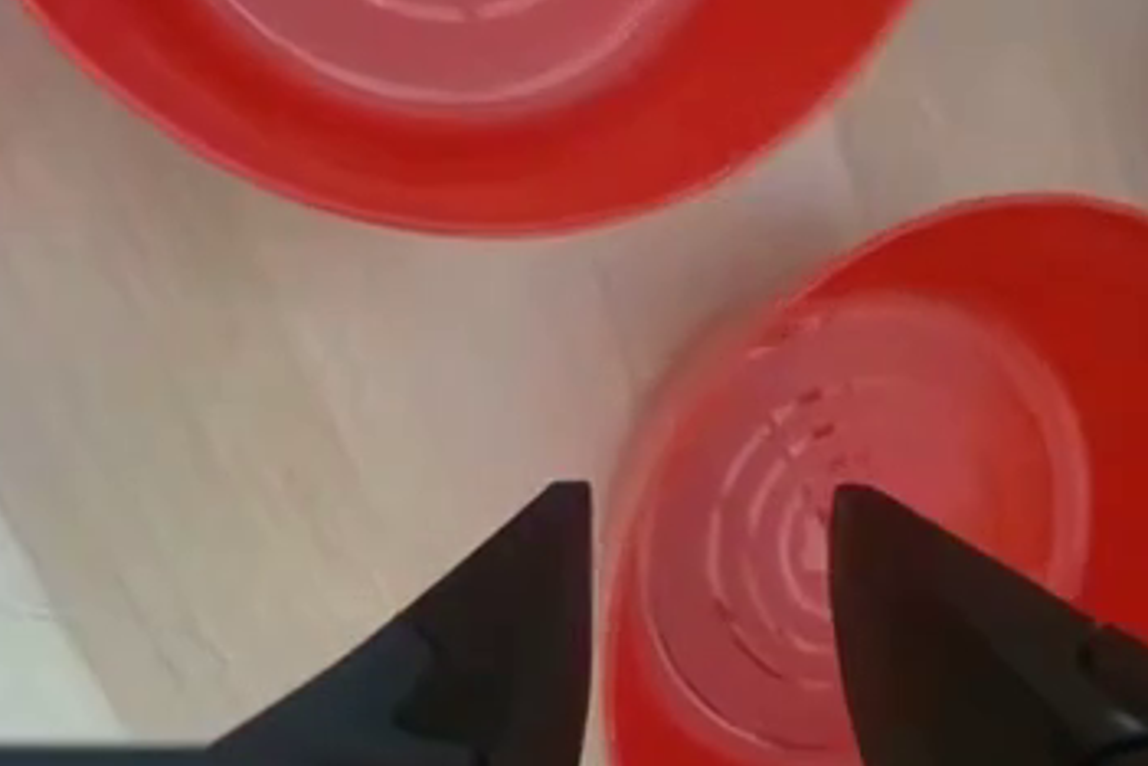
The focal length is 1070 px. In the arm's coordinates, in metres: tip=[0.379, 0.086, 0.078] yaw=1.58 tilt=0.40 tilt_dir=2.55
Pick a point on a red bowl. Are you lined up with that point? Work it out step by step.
Red bowl: pixel (1018, 505)
Going straight down, the gripper lands at: (588, 470)
Gap right in the picture ≈ 0.077 m
Gap up in the picture ≈ -0.008 m
Picture right, in the arm's axes = (cos(yaw), sin(yaw)) = (cos(1.58), sin(1.58)) = (-0.009, 1.000)
Picture up, in the arm's axes = (-sin(yaw), cos(yaw)) = (-1.000, -0.009)
Move = gap right · picture right + gap up · picture up = 0.077 · (-0.009, 1.000) + (-0.008) · (-1.000, -0.009) = (0.007, 0.077) m
Target = tip + move = (0.379, 0.086) + (0.007, 0.077) = (0.386, 0.163) m
Length of the move = √(0.007² + 0.077²) = 0.077 m
Lined up (within 0.02 m)? 0.077 ≥ 0.02, so no
